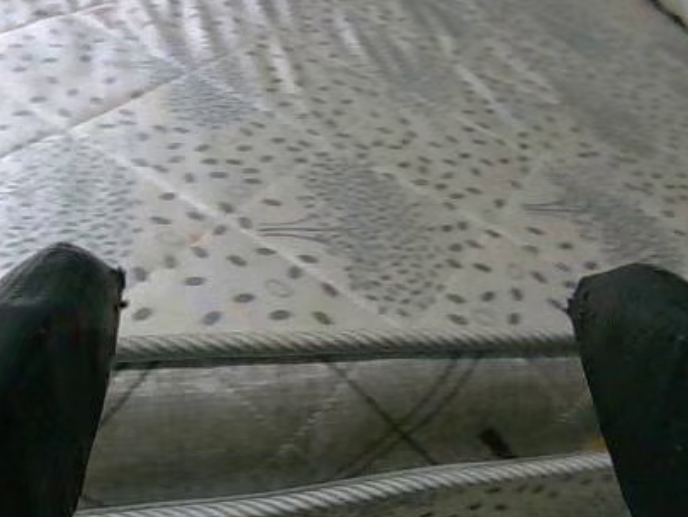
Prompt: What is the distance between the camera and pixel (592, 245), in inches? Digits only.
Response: 15.5

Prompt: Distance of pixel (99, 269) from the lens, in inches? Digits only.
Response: 3.7

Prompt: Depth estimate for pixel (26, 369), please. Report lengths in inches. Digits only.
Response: 2.6

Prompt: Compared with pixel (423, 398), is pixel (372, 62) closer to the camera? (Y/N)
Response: N.

